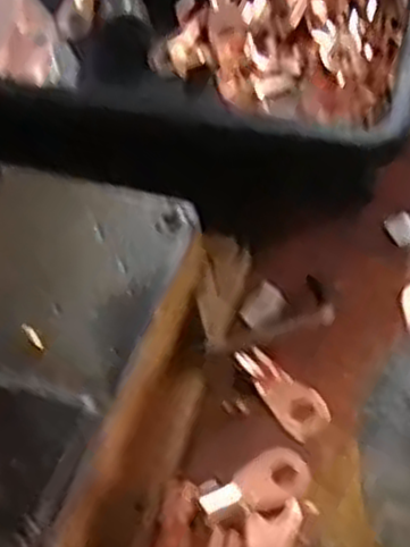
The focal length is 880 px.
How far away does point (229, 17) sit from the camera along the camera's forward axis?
43.4 cm

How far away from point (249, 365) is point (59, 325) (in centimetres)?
9.9

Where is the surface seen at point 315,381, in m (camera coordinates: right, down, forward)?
(0.044, 0.043, 0.346)

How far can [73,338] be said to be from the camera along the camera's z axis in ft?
0.89

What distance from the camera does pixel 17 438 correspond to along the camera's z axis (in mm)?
248

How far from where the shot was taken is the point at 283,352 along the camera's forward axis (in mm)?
351

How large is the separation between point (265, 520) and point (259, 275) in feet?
0.34

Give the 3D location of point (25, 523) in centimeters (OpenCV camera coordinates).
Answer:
(-4.6, 6.5, 23.2)

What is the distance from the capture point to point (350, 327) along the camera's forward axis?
0.36m

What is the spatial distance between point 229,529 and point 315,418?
2.15 inches

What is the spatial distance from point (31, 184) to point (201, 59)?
0.507ft

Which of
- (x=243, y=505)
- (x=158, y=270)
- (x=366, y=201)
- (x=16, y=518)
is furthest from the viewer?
(x=366, y=201)

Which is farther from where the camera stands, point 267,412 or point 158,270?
point 267,412

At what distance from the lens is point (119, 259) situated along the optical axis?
0.28 metres

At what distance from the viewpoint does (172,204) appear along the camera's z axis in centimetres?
29.5

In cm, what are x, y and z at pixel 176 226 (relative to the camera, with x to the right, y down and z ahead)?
(-0.9, -1.5, 29.2)

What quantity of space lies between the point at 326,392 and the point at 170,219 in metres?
0.10

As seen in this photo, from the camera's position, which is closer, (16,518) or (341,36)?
(16,518)

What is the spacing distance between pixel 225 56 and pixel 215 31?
17 millimetres

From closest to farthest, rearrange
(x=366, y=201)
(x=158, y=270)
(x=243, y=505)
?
1. (x=158, y=270)
2. (x=243, y=505)
3. (x=366, y=201)

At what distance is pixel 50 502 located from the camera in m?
0.24

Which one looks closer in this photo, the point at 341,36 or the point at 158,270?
the point at 158,270

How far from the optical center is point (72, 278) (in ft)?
0.93
